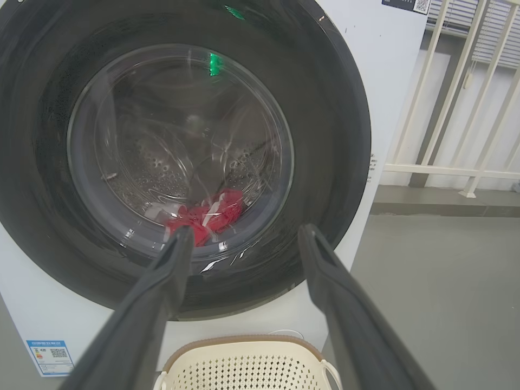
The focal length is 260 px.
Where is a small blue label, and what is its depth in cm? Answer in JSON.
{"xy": [49, 350], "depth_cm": 45.3}
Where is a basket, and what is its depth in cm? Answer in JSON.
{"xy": [268, 362], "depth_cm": 49.6}
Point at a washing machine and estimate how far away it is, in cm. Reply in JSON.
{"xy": [73, 145], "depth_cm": 33.7}
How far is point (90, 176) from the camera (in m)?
0.373
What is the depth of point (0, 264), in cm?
37.1
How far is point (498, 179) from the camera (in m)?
1.509
